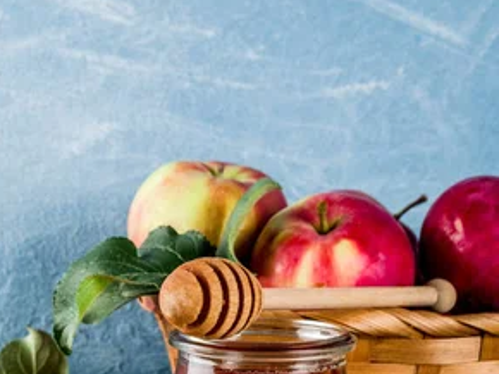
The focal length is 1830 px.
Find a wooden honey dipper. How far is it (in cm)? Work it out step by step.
Position in the image: (245, 299)
Endpoints: (159, 302), (455, 295)
Size in the image = sqrt((455 - 159)**2 + (302 - 295)**2) = 296 px
True size ~ 10.8 cm
Distance from the camera = focal length * true size / size in the image = 1830 * 10.8 / 296 = 66.8 cm
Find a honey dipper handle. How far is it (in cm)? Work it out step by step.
Position in the image: (362, 297)
Endpoints: (262, 299), (455, 297)
Size in the image = sqrt((455 - 262)**2 + (299 - 297)**2) = 193 px
True size ~ 8.1 cm
Distance from the camera = focal length * true size / size in the image = 1830 * 8.1 / 193 = 76.8 cm
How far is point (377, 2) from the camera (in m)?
0.956
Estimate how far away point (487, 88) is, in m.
0.960
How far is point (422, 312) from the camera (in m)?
0.782
